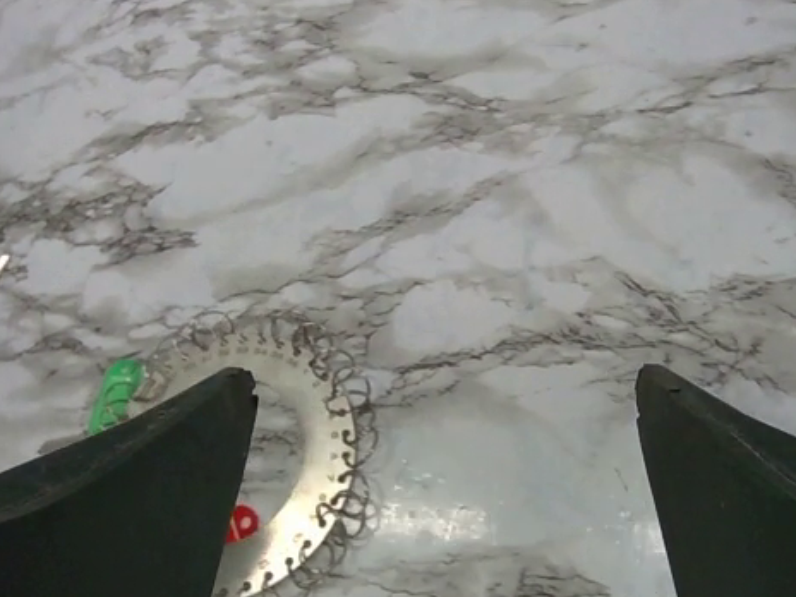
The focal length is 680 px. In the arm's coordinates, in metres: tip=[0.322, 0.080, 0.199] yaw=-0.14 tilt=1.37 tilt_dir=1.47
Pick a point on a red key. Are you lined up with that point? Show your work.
Red key: at (244, 530)
Going straight down, the gripper lands at: (533, 524)
Error right in the image ≈ -0.144 m
Error up in the image ≈ 0.001 m
Image right, in the arm's axes = (cos(yaw), sin(yaw)) = (cos(-0.14), sin(-0.14)) = (0.990, -0.140)
Image up, in the arm's axes = (-sin(yaw), cos(yaw)) = (0.140, 0.990)
Move = error right × image right + error up × image up = -0.144 × (0.990, -0.140) + 0.001 × (0.140, 0.990) = (-0.142, 0.021) m
Target = tip + move = (0.322, 0.080) + (-0.142, 0.021) = (0.180, 0.101) m
Length of the move = √((-0.142)² + 0.021²) = 0.144 m
Lined up (within 0.02 m)? 0.144 ≥ 0.02, so no
